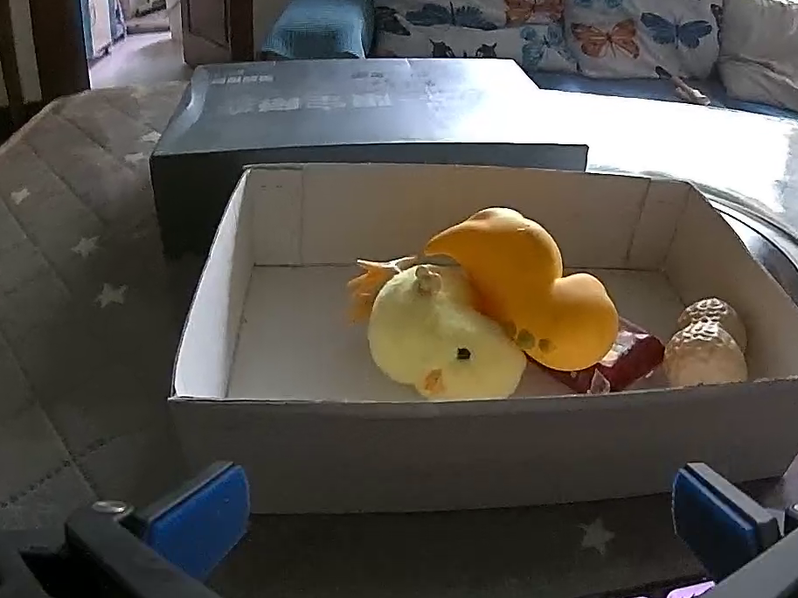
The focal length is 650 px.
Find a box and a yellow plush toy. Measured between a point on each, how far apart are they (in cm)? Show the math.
Box: at (294, 367), depth ≈ 32.3 cm
Yellow plush toy: at (430, 344), depth ≈ 28.8 cm
Difference across the image ≈ 7.2 cm
Depth difference = 32.3 − 28.8 = 3.5 cm
Total distance = √(difference across the image² + depth difference²) = √(7.2² + 3.5²) = 8.0 cm
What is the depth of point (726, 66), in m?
1.966
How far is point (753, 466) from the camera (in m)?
0.281
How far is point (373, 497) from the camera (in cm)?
25.3
